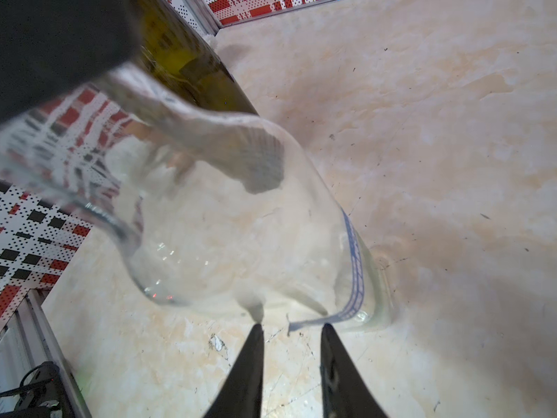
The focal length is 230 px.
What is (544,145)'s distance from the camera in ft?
0.644

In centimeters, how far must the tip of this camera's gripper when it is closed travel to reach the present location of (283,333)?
15.9

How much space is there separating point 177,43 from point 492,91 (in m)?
0.308

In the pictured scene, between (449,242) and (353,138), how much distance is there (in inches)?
6.06

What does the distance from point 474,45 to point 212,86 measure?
0.999ft

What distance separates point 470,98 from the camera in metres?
0.242

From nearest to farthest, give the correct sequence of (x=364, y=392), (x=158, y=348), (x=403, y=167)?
(x=364, y=392) < (x=403, y=167) < (x=158, y=348)

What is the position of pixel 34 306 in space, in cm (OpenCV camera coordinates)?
(-48.4, 17.9, 48.6)

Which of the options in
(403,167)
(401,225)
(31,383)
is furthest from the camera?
(31,383)

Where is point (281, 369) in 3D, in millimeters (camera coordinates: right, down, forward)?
(3, 144, 227)

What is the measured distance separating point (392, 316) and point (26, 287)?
705 millimetres

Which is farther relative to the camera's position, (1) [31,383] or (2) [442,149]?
(1) [31,383]

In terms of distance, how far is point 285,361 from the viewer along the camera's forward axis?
22.8 cm

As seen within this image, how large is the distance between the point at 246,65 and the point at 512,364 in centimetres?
54.7

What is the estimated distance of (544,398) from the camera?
0.481ft

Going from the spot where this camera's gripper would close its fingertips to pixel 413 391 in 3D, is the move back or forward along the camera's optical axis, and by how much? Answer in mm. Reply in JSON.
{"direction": "forward", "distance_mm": 82}

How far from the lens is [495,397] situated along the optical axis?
0.513ft

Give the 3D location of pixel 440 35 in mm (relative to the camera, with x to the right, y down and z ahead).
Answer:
(210, -209, 291)

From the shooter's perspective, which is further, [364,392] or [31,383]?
[31,383]

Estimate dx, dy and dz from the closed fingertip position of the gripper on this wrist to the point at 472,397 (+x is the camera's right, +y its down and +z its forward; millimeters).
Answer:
(133, 75, 66)

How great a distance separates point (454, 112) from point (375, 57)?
5.69 inches

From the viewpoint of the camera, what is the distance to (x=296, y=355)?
0.742 feet

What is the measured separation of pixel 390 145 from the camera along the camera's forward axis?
265 millimetres

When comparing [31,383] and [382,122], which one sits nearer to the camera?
[382,122]

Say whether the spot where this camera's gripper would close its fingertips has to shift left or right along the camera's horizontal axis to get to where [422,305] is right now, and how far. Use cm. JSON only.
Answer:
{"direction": "right", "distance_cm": 11.8}

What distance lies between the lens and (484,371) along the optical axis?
0.164m

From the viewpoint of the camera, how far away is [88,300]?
0.415 m
